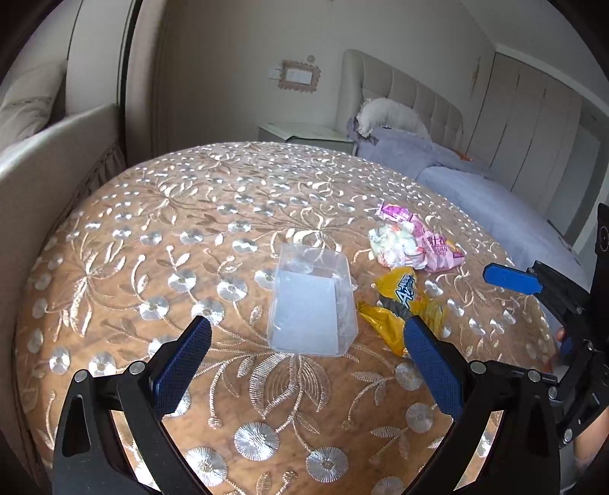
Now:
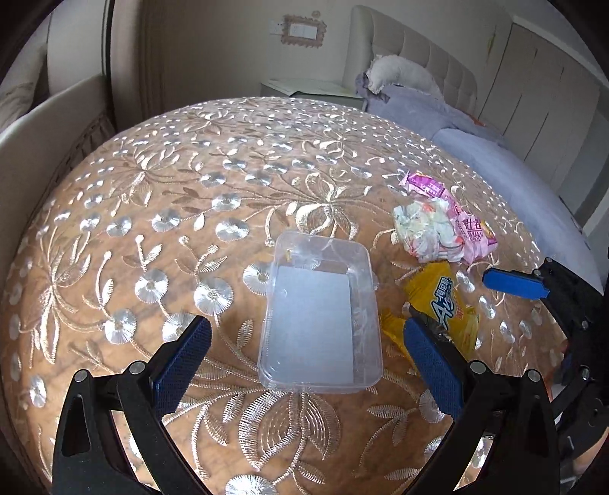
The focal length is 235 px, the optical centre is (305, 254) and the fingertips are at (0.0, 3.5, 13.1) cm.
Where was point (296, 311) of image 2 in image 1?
[294, 301]
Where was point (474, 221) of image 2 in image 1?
[438, 238]
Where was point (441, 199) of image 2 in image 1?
[408, 222]
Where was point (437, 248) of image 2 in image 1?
[403, 258]
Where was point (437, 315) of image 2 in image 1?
[399, 298]
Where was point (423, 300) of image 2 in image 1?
[389, 290]
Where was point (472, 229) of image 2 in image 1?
[436, 244]
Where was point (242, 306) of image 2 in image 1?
[254, 297]
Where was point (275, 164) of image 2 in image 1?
[276, 200]
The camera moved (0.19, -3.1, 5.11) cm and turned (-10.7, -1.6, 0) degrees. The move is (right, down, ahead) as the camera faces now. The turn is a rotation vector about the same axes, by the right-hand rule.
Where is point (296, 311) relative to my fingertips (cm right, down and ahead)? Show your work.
Match in image 1: (294, 301)
Lens distortion: small
With the camera's turn undone = (294, 301) rotated by (10.7, 1.6, 0) degrees = (301, 256)
Disparity in y = 256 − 311 = -55 px
Pixels from centre = 256 − 254 = 2 px
Depth = (focal length × move down − pixels from centre × move ahead) ÷ disparity = (235 × (-3.1) − 2 × 5.11) ÷ (-55) = (-728.5 − 10.22) ÷ (-55) = -738.72 ÷ (-55) = 13.4 cm
Right of the camera = (x − centre x) × depth ÷ focal length = (296 − 305) × 13.4 ÷ 235 = -0.5 cm
Down from the camera = (y − centre y) × depth ÷ focal length = (311 − 254) × 13.4 ÷ 235 = 3.3 cm
From the fingertips = (right, down, depth) − fingertips = (-0.5, 3.3, 13.4) − (0.0, 3.5, 13.1) = (-0.5, -0.2, 0.3) cm
Between the fingers? yes
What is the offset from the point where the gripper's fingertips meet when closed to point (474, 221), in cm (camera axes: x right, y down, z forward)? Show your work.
Match in image 1: (438, 238)
Lens distortion: too large to triangulate
Estimated depth ≈ 17.6 cm
Right of the camera ≈ 15.7 cm
Down from the camera ≈ -3.1 cm
From the fingertips = (right, down, depth) − fingertips = (15.7, -3.1, 17.6) − (0.0, 3.5, 13.1) = (15.7, -6.6, 4.5) cm
Between the fingers? no
